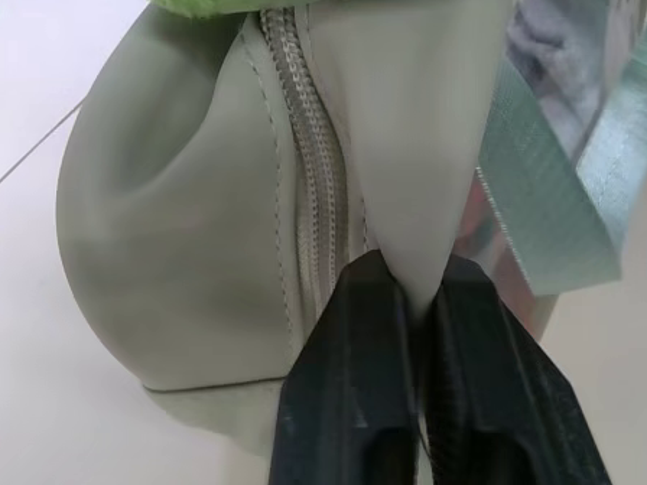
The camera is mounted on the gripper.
the surface at column 298, row 373 depth from viewpoint:
6.7 cm.
the surface at column 353, row 110 depth from viewpoint:
8.1 cm.
the surface at column 328, row 12 depth from viewpoint:
7.8 cm.
the surface at column 426, row 246 depth from viewpoint:
7.8 cm.
the surface at column 423, row 250 depth from viewpoint:
7.8 cm.
the surface at column 455, row 44 depth from viewpoint:
7.5 cm.
the surface at column 399, row 313 depth estimate:
7.1 cm.
line length the surface at column 426, row 246 to the surface at column 328, row 12:
3.5 cm.
